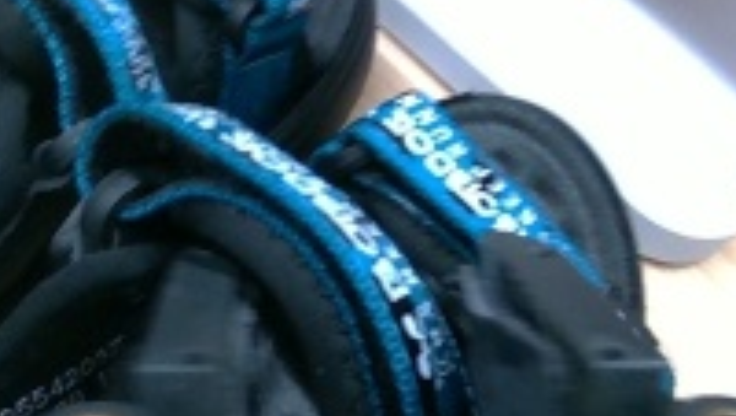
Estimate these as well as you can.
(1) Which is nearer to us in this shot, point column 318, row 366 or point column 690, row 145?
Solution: point column 318, row 366
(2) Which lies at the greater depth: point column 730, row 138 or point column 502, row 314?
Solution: point column 730, row 138
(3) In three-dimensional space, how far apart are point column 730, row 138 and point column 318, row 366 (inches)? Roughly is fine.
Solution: 7in
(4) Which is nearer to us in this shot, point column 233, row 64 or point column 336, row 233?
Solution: point column 336, row 233
